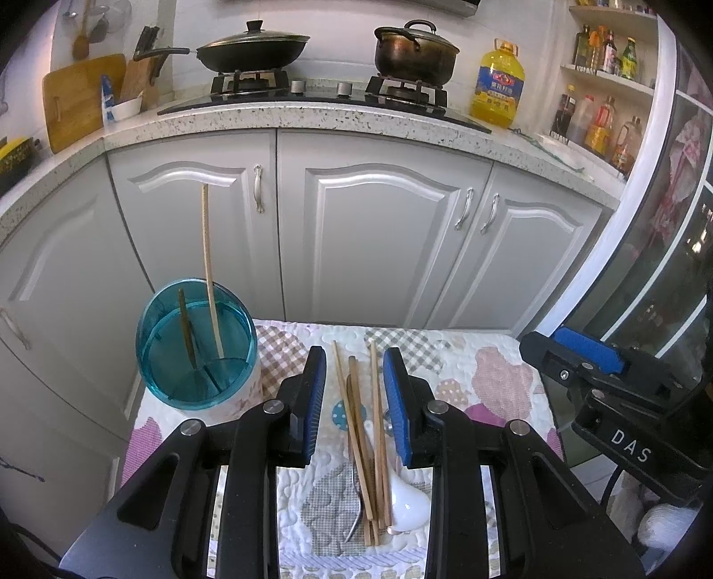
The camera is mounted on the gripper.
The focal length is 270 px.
**the depth at the oil bottle at column 497, row 87?
A: 233 cm
B: 123 cm
C: 34 cm
D: 65 cm**
D

**Estimate the distance between the camera and point column 116, row 268.
A: 54 cm
B: 111 cm**
A

**Along the viewing direction, how far away is the blue-rimmed utensil holder at column 195, row 351?
A: 25 cm
B: 12 cm**
A

**Looking at this photo, would you say the white ceramic spoon at column 408, row 503 is nearer to the camera than point column 134, row 246?
A: Yes
B: No**
A

**Are the camera and the fork at column 359, row 511 more than 54 cm apart?
A: No
B: Yes**
A

**what depth is point column 366, row 263 at
A: 31 cm
B: 69 cm**
B

**how far away is point column 159, row 304 from the camera in this shot
A: 14 cm
B: 23 cm
C: 8 cm**
B

